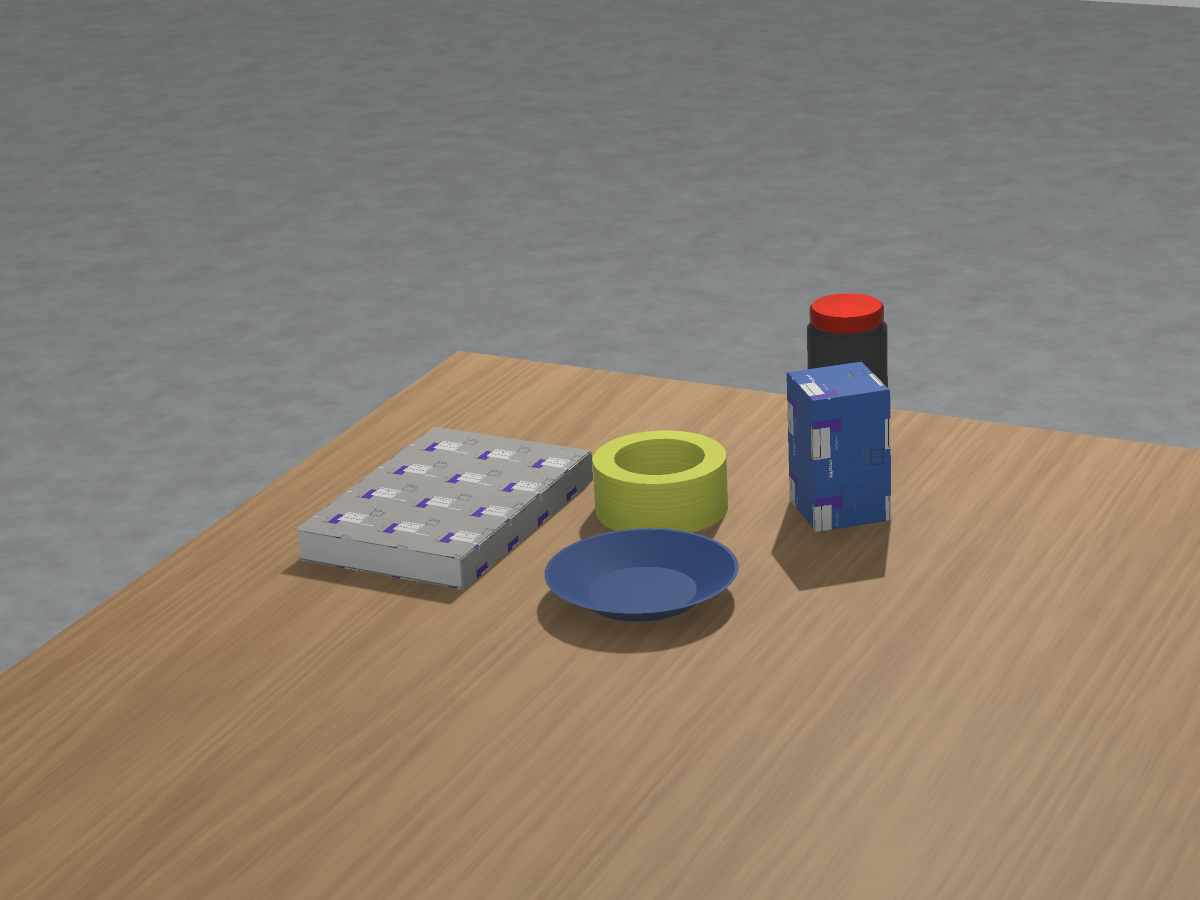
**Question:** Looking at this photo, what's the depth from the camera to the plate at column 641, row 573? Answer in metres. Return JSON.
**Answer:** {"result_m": 2.10}

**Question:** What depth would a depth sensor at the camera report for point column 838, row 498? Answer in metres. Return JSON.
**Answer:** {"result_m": 2.16}

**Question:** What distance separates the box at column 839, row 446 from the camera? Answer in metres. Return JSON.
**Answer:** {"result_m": 2.14}

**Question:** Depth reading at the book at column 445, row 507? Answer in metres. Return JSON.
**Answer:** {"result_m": 2.18}

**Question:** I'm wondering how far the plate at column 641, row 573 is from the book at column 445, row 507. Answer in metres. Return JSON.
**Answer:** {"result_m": 0.19}

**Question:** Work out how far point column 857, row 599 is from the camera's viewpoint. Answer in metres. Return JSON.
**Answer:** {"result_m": 2.05}

